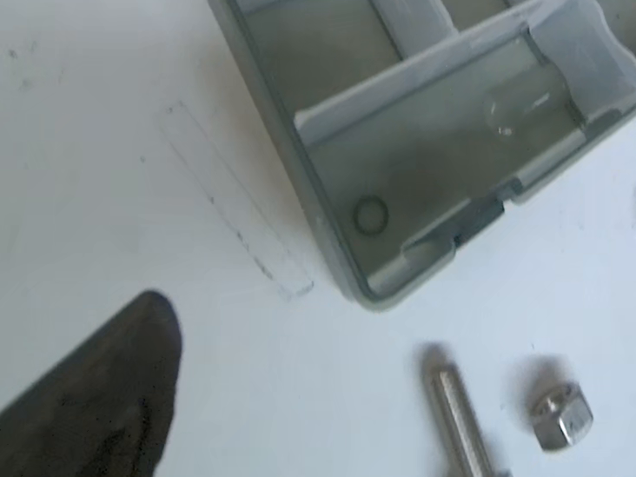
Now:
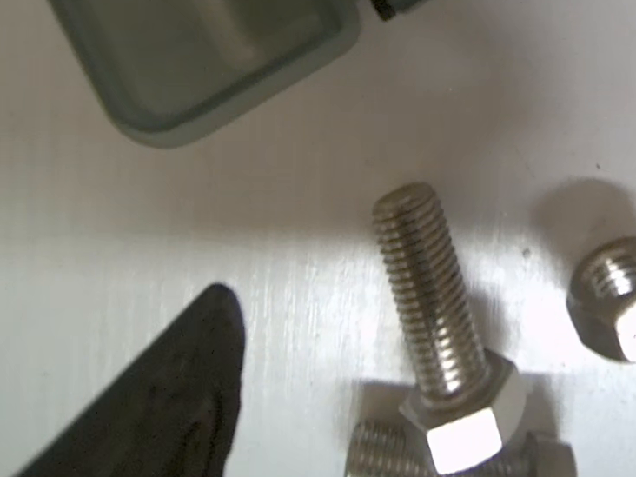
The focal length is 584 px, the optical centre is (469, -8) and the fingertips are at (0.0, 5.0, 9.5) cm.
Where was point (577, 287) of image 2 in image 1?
[533, 414]
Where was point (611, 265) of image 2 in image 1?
[549, 402]
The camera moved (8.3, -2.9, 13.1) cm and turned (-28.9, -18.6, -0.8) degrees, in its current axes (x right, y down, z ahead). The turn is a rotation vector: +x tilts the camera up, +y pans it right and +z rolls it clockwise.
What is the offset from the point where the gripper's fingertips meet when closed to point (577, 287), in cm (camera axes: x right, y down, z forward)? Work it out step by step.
In image 1: (533, 414)
Lens distortion: small, but non-square pixels can throw off triangulation
Depth ≈ 13.0 cm
Right of the camera ≈ 2.4 cm
Down from the camera ≈ 6.2 cm
From the fingertips = (right, down, depth) - fingertips = (2.4, 6.2, 13.0) - (0.0, 5.0, 9.5) = (2.4, 1.2, 3.5) cm
Is that point where the fingertips would close? no
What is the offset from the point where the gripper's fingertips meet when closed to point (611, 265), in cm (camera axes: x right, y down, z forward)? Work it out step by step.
In image 1: (549, 402)
Lens distortion: small, but non-square pixels can throw off triangulation
Depth ≈ 12.9 cm
Right of the camera ≈ 3.1 cm
Down from the camera ≈ 5.7 cm
From the fingertips = (right, down, depth) - fingertips = (3.1, 5.7, 12.9) - (0.0, 5.0, 9.5) = (3.1, 0.7, 3.4) cm
Is that point where the fingertips would close? no
